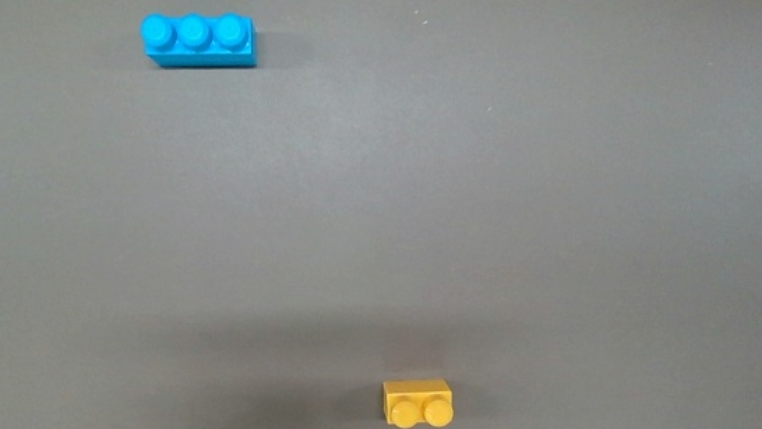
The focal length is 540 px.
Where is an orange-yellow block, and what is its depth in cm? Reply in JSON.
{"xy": [412, 401], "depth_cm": 51.3}
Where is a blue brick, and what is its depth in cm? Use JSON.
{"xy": [193, 41], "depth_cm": 46.6}
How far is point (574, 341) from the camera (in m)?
0.545
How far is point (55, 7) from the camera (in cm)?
50.5
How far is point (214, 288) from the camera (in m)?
0.540
